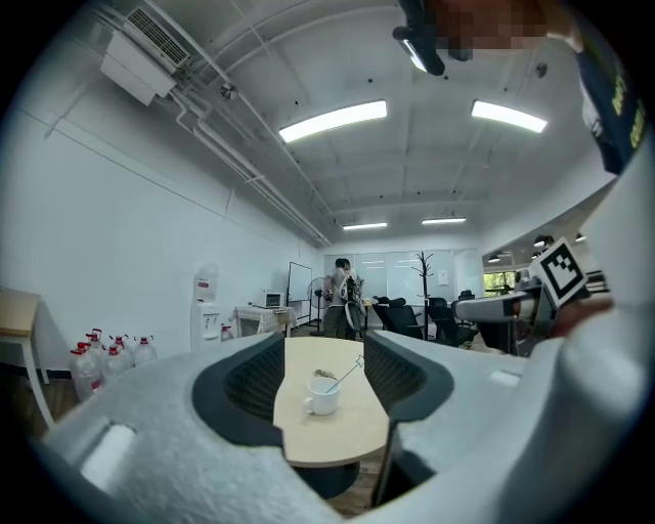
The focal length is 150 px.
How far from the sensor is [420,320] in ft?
10.995

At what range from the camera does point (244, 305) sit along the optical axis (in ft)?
7.963

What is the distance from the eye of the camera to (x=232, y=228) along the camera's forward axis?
227.5 cm

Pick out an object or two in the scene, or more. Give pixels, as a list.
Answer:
- cup (321,394)
- star stick (357,364)

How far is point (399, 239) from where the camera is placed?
486.7cm

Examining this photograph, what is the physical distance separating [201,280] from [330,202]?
12.855 ft

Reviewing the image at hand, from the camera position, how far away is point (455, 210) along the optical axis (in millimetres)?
4107

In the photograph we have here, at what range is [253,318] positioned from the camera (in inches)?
83.24

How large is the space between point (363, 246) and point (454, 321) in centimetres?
387.5

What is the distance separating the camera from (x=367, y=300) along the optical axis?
439.4 cm

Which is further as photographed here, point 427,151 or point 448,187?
point 448,187

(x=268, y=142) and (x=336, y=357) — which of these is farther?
(x=268, y=142)

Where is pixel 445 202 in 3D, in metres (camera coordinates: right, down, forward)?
(3.283, -1.597, 3.547)

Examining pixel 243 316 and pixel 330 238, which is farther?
pixel 330 238

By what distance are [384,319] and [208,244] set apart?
2957 mm

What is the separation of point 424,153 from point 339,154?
1807 mm

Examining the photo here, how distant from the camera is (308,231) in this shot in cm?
430.8

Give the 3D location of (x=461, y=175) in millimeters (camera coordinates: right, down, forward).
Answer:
(3328, -2099, 2858)
